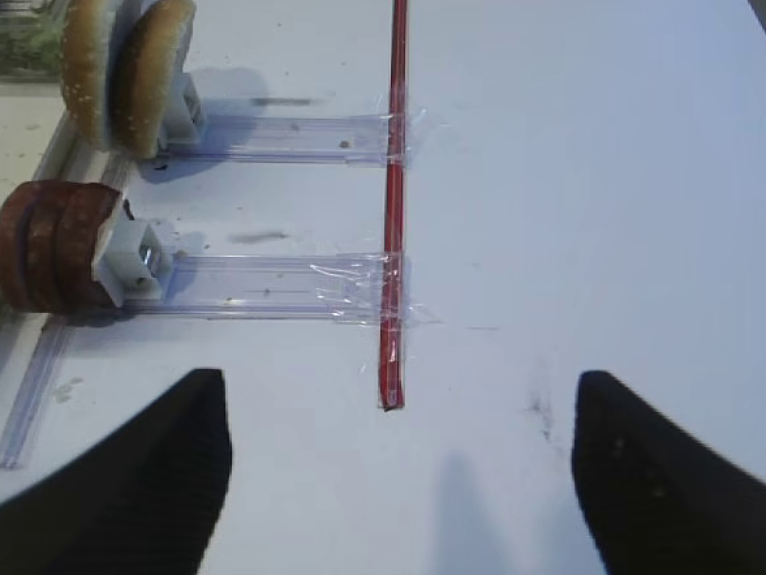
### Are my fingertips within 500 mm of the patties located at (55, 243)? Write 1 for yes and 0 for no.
1

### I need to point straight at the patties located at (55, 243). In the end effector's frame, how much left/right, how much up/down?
left: 152 mm, then down: 30 mm

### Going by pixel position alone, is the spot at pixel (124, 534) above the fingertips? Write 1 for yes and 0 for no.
0

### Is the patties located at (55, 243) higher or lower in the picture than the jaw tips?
higher

